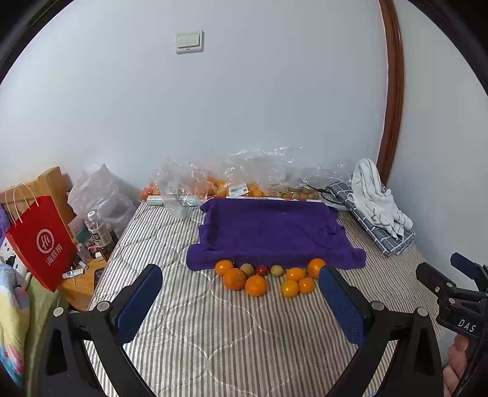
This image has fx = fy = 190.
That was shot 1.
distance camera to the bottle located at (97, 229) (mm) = 439
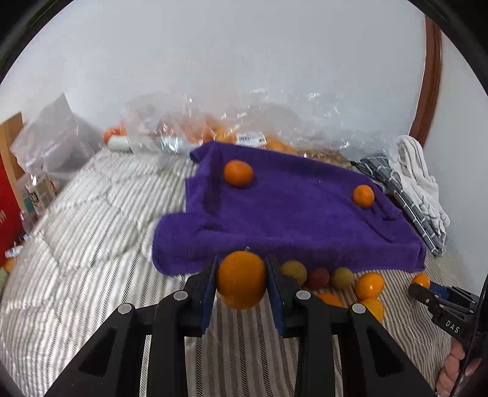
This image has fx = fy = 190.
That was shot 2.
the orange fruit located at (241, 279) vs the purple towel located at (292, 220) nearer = orange fruit
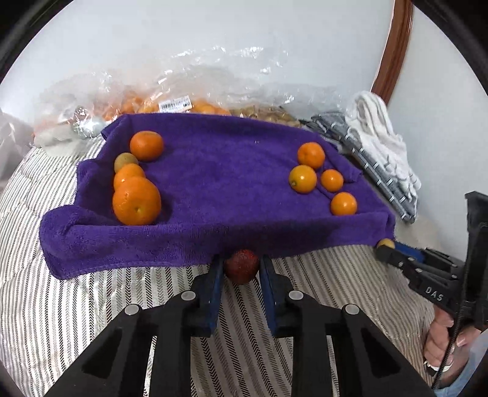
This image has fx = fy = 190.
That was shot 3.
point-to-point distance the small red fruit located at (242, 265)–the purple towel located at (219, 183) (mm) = 107
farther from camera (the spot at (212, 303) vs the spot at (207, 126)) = spot at (207, 126)
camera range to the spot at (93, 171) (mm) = 122
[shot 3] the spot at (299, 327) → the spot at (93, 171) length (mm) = 181
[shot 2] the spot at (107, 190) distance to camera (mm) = 213
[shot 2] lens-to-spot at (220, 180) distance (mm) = 249
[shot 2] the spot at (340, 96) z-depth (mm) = 387
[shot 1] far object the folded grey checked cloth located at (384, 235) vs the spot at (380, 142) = spot at (380, 142)
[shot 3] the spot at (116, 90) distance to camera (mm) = 214
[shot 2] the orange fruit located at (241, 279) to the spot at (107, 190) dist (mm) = 229
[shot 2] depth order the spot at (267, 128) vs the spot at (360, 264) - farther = spot at (267, 128)
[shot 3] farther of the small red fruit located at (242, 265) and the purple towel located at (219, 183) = purple towel
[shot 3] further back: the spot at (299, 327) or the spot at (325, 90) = spot at (325, 90)
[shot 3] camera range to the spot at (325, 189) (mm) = 231
